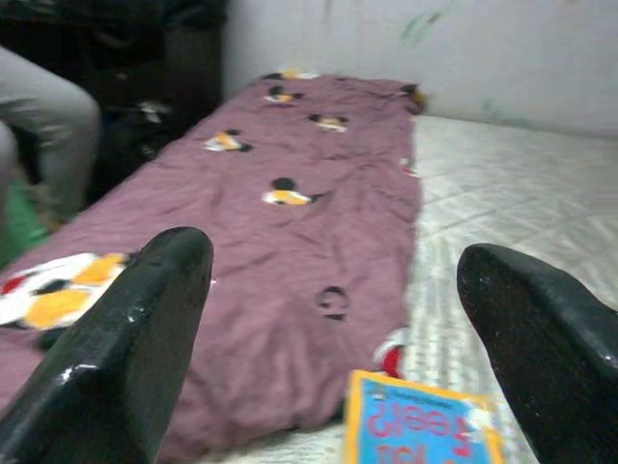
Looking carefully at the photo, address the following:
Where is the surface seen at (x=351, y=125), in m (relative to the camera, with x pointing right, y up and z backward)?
(0.118, 0.316, -1.166)

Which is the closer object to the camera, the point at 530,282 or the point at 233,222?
the point at 530,282

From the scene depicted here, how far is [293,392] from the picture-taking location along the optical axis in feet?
1.32

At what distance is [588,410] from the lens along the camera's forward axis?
0.193ft

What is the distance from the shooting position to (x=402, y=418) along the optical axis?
413mm

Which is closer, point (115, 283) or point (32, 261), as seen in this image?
point (115, 283)

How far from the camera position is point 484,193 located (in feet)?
2.94

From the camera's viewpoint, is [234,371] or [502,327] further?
[234,371]

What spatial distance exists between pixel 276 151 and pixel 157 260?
0.93 metres

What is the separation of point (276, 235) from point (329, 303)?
0.608ft

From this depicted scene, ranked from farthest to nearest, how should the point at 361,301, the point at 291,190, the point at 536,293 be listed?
the point at 291,190 → the point at 361,301 → the point at 536,293

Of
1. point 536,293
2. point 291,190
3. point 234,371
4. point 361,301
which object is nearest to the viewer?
point 536,293

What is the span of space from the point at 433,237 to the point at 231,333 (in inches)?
18.20

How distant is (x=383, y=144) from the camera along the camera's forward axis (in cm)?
105.1

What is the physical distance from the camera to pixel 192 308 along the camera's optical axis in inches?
3.53

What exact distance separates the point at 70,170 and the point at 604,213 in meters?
1.29

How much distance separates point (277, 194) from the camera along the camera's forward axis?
0.80 meters

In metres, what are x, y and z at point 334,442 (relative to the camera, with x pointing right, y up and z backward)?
(0.023, -0.216, -0.403)

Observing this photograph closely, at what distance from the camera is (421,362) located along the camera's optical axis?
0.49 m

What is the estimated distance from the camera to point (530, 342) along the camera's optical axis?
72 millimetres

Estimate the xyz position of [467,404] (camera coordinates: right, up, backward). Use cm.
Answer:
(17.4, -19.3, -43.8)

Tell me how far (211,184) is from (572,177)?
0.90 metres

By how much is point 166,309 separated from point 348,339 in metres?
0.43
